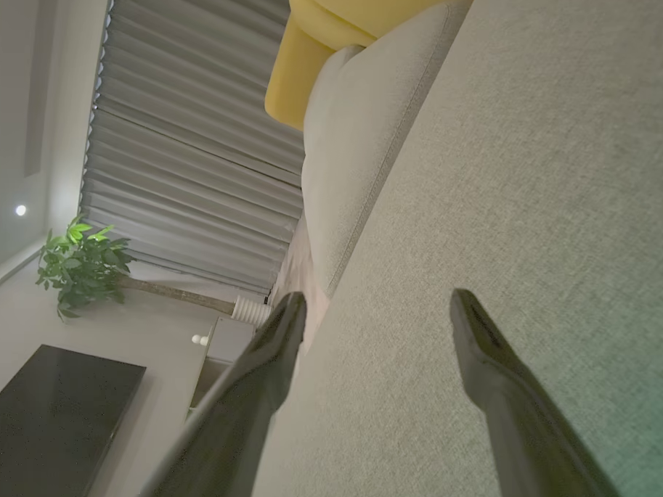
The surface at (x=63, y=360) vs the surface at (x=606, y=325): how much deeper into the scene is the first? Use a full sentence.
From the camera, the surface at (x=63, y=360) is more distant than the surface at (x=606, y=325) by 100.5in.
In terms of distance from the camera, does the surface at (x=647, y=268) exceed the surface at (x=447, y=432)? (Y/N)
N
Estimate the distance between the camera and the surface at (x=603, y=248). Use a full sentence.
The camera is separated from the surface at (x=603, y=248) by 4.7in.
What is the true 3D distance from the surface at (x=63, y=360) to the surface at (x=99, y=131)? Use a full sentence.
The actual distance between the surface at (x=63, y=360) and the surface at (x=99, y=131) is close to 82.2in.
300in — is the surface at (x=133, y=117) closer than that to the camera? (Y/N)
Y
